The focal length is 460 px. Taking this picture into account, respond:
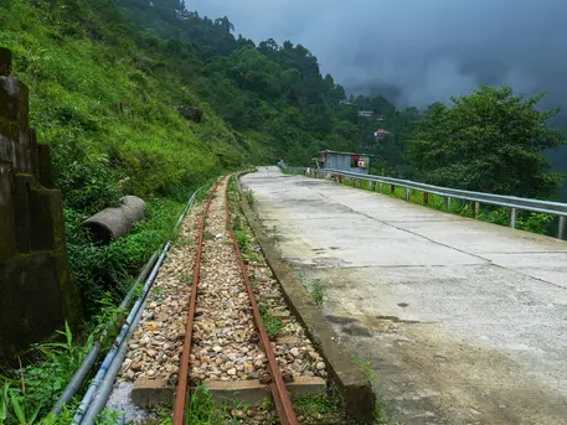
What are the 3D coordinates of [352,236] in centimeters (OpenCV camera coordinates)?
(164, 56, 1088)

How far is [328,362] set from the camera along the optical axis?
408cm

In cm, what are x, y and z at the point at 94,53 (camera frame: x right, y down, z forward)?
(-1196, -1005, 2883)

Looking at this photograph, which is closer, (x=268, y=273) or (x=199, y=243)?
(x=268, y=273)

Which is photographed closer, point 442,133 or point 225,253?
point 225,253

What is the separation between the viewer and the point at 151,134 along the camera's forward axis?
83.4ft

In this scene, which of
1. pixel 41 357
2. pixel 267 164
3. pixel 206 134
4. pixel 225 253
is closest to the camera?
pixel 41 357

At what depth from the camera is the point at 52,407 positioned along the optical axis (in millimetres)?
3459

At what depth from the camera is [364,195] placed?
833 inches

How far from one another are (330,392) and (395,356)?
96 centimetres

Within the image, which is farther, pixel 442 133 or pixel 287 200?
pixel 442 133

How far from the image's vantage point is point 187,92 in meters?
61.4

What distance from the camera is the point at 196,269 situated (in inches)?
292

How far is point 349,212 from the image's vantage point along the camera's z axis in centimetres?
1527

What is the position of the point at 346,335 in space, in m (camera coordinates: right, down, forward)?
(0.69, 1.34, 4.98)

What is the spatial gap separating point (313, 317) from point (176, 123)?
1288 inches

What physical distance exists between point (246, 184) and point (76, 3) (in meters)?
18.8

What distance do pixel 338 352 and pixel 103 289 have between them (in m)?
3.98

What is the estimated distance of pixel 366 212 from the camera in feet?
49.8

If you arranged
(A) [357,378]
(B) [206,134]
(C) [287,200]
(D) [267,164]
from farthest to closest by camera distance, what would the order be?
(D) [267,164] → (B) [206,134] → (C) [287,200] → (A) [357,378]

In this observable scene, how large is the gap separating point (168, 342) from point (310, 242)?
585 centimetres

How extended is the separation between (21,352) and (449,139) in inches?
1085

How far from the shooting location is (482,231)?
11446 mm
